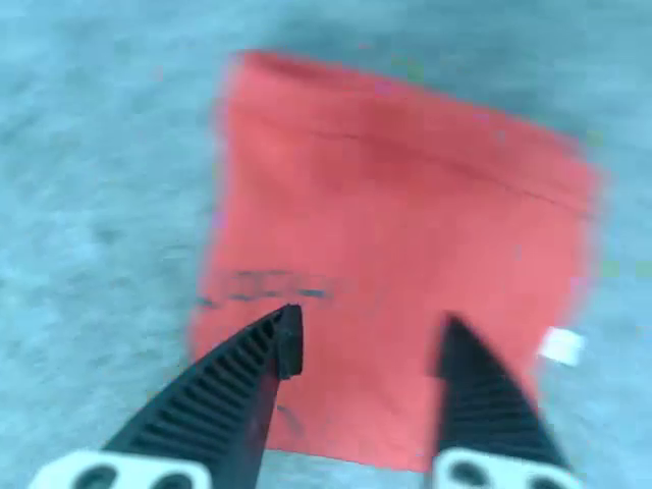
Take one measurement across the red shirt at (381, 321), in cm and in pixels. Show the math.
Actual size ≈ 16.3 cm
Edge pixels: (359, 461), (419, 89)
Size in pixels = √((419 - 359)² + (461 - 89)²) = 377 px
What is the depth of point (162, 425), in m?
0.08
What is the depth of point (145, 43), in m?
0.18
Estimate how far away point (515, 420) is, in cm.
8.7
